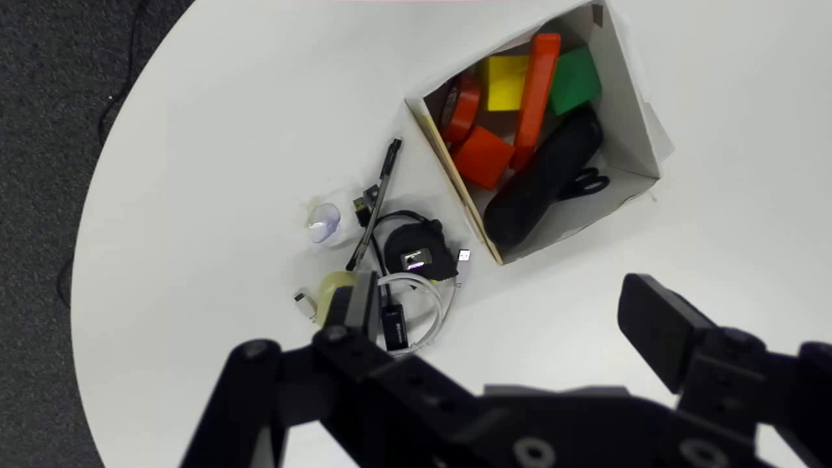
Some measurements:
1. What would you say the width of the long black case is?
4.5 cm
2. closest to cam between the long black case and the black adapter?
The long black case
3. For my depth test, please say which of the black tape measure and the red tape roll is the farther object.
The black tape measure
